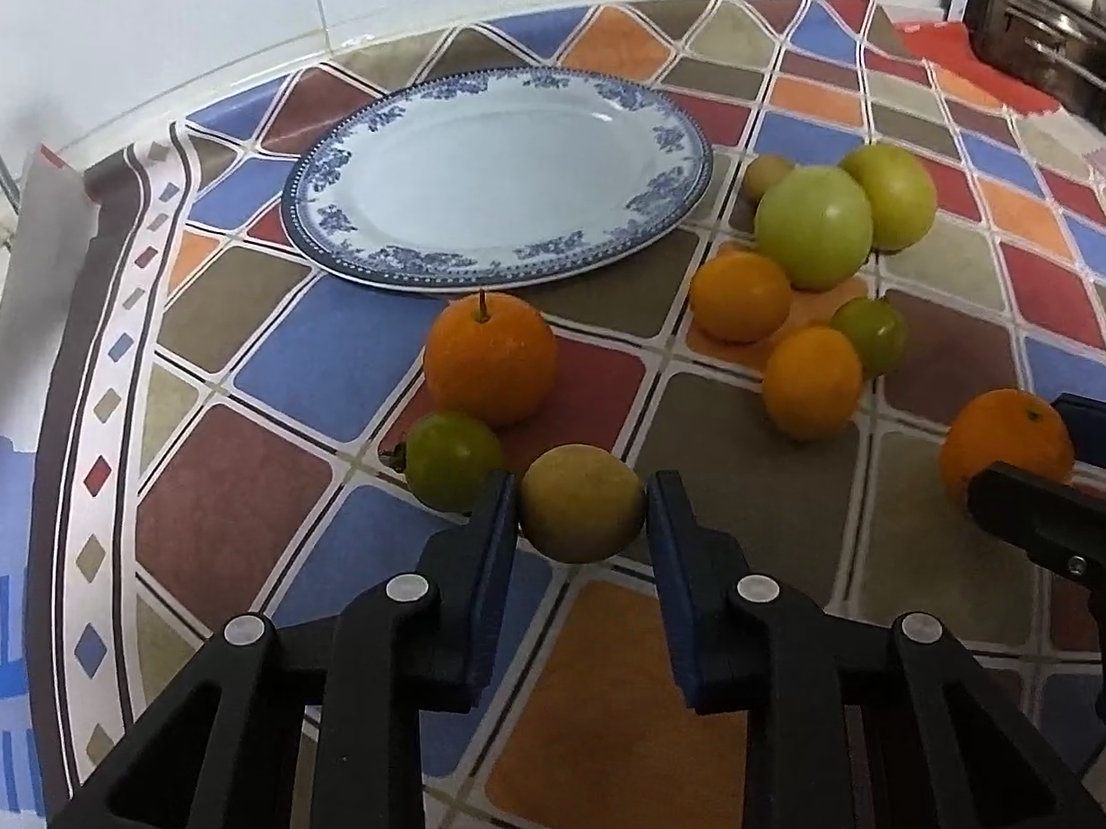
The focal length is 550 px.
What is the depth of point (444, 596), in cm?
8.1
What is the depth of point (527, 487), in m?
0.12
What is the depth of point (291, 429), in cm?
17.1
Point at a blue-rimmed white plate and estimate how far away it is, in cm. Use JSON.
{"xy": [490, 176], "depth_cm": 26.4}
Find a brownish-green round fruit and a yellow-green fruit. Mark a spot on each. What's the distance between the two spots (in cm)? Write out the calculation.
Brownish-green round fruit: pixel (445, 459), depth ≈ 13.9 cm
Yellow-green fruit: pixel (579, 499), depth ≈ 11.3 cm
Offset across the image ≈ 3.5 cm
Depth offset = 13.9 − 11.3 = 2.6 cm
Total distance = √(offset across the image² + depth offset²) = √(3.5² + 2.6²) = 4.4 cm
